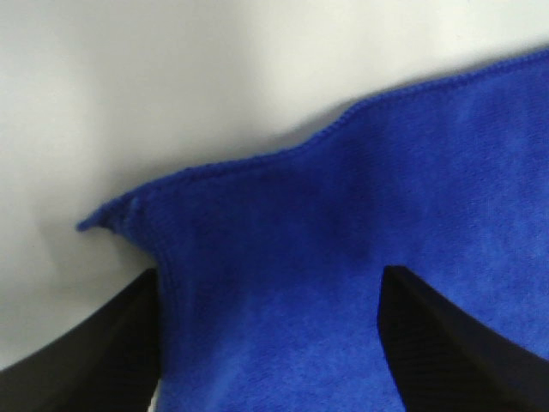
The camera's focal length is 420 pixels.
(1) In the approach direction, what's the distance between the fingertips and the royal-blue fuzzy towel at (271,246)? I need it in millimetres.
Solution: Looks like 7 mm.
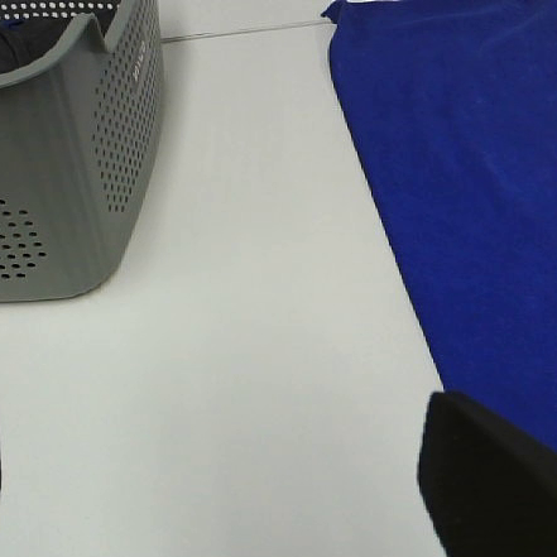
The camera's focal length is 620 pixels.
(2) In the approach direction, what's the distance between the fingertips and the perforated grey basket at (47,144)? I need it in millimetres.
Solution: Looks like 257 mm.
